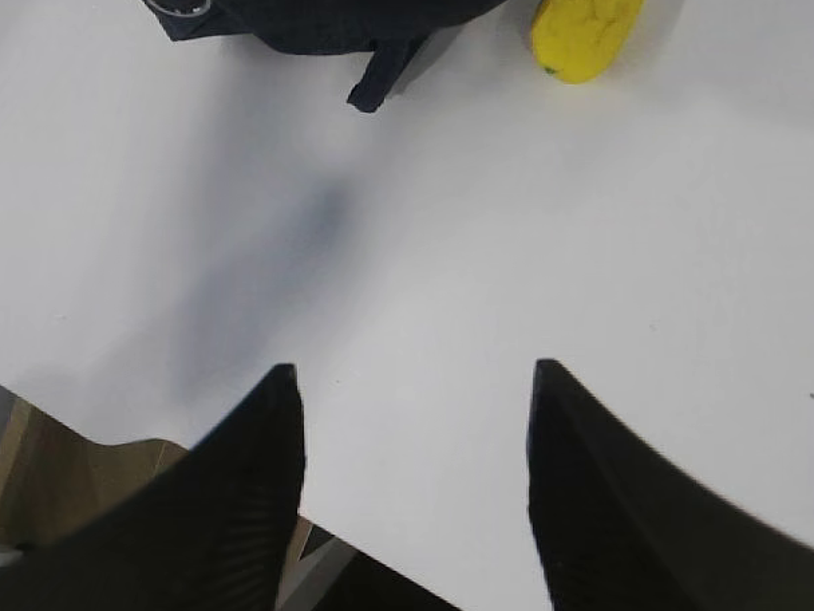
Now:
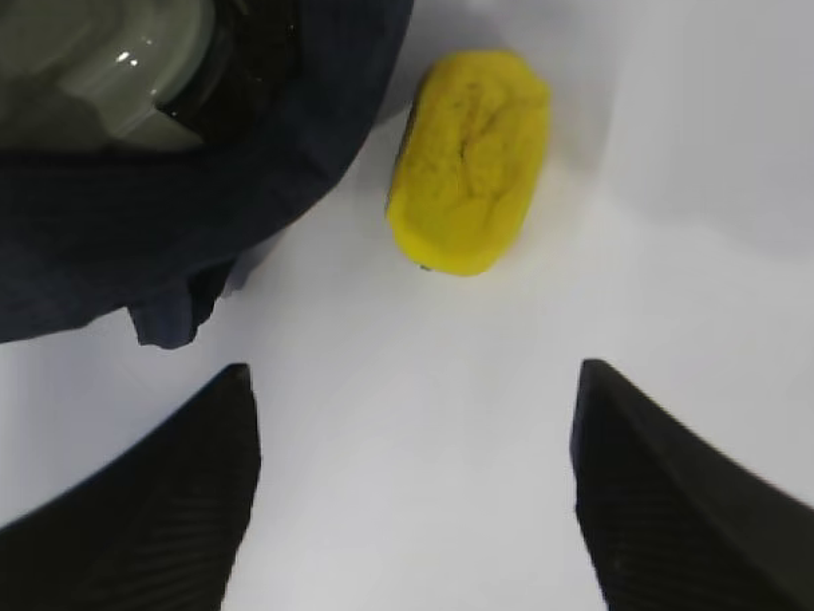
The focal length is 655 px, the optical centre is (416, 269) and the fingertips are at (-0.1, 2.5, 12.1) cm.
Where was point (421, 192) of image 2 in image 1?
[560, 12]
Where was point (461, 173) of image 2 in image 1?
[590, 2]
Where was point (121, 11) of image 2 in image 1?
out of view
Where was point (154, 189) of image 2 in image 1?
out of view
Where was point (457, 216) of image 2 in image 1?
[580, 32]
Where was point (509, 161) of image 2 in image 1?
[621, 1]
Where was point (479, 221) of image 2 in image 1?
[595, 39]
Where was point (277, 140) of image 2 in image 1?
out of view
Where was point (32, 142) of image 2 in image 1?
out of view
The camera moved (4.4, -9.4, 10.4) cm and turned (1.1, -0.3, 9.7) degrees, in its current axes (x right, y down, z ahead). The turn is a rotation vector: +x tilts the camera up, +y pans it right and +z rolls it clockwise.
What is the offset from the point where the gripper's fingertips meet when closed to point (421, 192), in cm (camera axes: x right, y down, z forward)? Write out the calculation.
Match in image 1: (560, 12)
Lens distortion: small
With the camera's turn undone = (560, 12) rotated by (-1.1, 0.3, -9.7) degrees = (518, 5)
Parallax in y = 5 - 192 = -187 px
Pixels from centre = 5 - 269 = -264 px
Depth = (focal length · move down - pixels from centre · move ahead) / parallax = (655 · (-9.4) - (-264) · 10.4) / (-187) = (-6157 - (-2745.6)) / (-187) = -3411.4 / (-187) = 18.2 cm
Right of the camera = (x - centre x) · depth / focal length = (421 - 416) · 18.2 / 655 = 0.1 cm
Down from the camera = (y - centre y) · depth / focal length = (192 - 269) · 18.2 / 655 = -2.1 cm
Offset = (right, down, depth) - fingertips = (0.1, -2.1, 18.2) - (-0.1, 2.5, 12.1) = (0.2, -4.6, 6.1) cm
Would closing now pinch that exact spot? no
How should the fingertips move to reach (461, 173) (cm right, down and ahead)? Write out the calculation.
Match in image 1: (590, 2)
Lens distortion: small
With the camera's turn undone = (590, 2) rotated by (-1.1, 0.3, -9.7) degrees = (546, -9)
Parallax in y = -9 - 173 = -182 px
Pixels from centre = -9 - 269 = -278 px
Depth = (focal length · move down - pixels from centre · move ahead) / parallax = (655 · (-9.4) - (-278) · 10.4) / (-182) = (-6157 - (-2891.2)) / (-182) = -3265.8 / (-182) = 17.9 cm
Right of the camera = (x - centre x) · depth / focal length = (461 - 416) · 17.9 / 655 = 1.2 cm
Down from the camera = (y - centre y) · depth / focal length = (173 - 269) · 17.9 / 655 = -2.6 cm
Offset = (right, down, depth) - fingertips = (1.2, -2.6, 17.9) - (-0.1, 2.5, 12.1) = (1.3, -5.1, 5.8) cm
Would closing now pinch that exact spot? no
